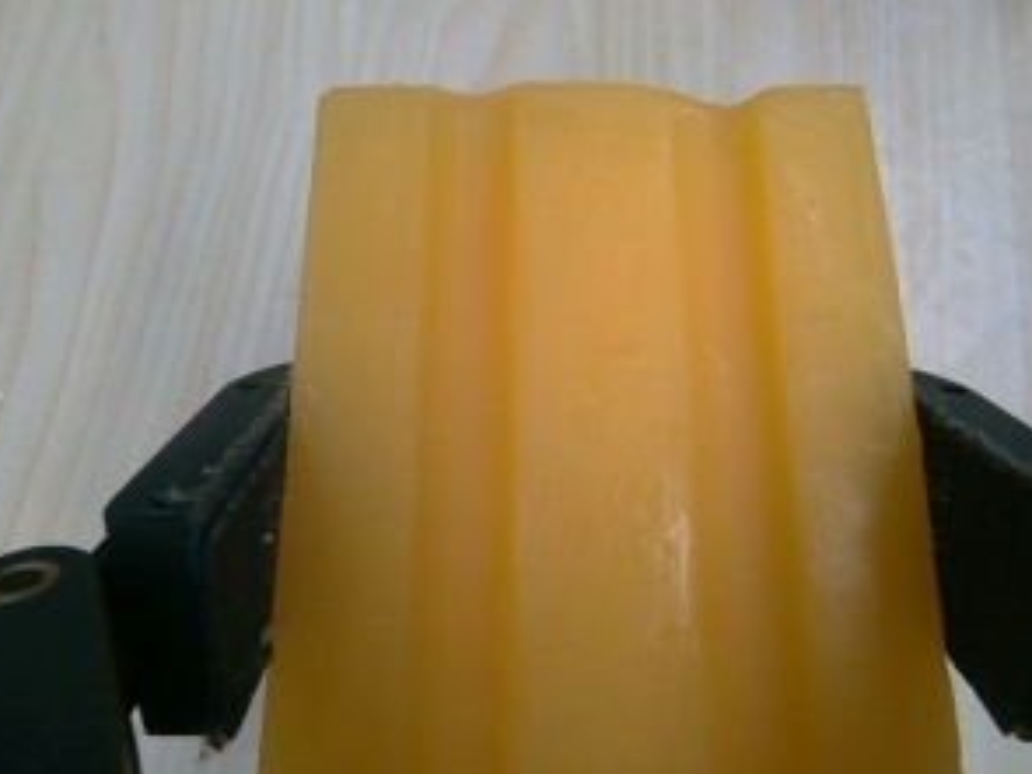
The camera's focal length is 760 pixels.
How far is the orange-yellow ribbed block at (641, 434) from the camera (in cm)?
8.1
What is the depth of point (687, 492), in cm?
7.8
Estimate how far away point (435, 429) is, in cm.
8.0
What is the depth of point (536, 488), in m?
0.078
